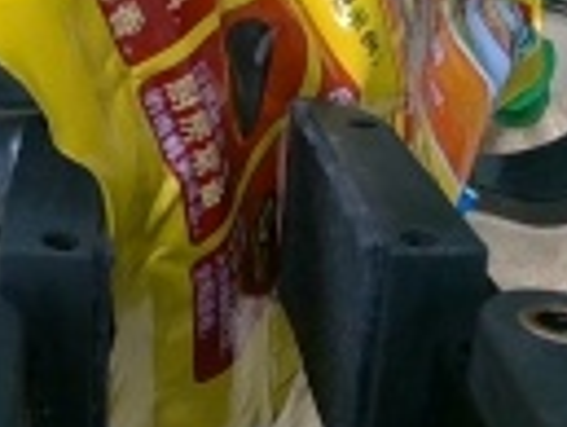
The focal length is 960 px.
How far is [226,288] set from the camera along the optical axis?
0.335 feet

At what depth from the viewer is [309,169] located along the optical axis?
0.319 feet

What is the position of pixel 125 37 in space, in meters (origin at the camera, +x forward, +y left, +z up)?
(0.092, 0.016, 0.017)

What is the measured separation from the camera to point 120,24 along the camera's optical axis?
0.091 m

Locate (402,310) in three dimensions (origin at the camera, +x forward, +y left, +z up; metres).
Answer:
(0.080, -0.009, -0.008)

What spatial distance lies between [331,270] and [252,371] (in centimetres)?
2.6

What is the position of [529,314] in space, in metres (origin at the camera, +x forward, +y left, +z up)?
(0.077, -0.018, -0.008)

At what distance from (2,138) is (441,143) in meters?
0.095

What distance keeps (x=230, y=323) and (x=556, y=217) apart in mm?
166

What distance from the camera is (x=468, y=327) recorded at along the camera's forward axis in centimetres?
8.1

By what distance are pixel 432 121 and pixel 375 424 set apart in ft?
0.301

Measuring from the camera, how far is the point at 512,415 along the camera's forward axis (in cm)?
7.0

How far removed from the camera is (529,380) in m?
0.070

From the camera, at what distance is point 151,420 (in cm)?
10.1

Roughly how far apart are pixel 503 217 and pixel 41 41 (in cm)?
19.3

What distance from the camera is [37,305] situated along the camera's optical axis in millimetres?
77

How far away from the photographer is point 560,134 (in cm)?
25.4
